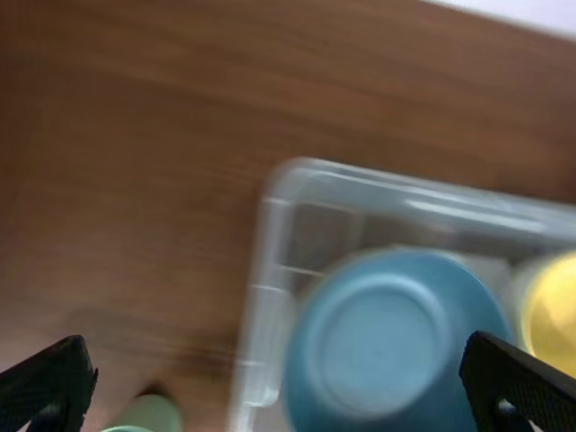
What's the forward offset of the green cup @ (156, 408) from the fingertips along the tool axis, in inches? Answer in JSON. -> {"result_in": 6.6}
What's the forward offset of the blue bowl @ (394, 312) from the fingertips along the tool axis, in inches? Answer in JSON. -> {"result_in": 8.7}
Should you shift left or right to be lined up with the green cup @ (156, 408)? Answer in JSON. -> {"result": "left"}
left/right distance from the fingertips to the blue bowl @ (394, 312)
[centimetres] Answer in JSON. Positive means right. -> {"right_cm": 10.7}
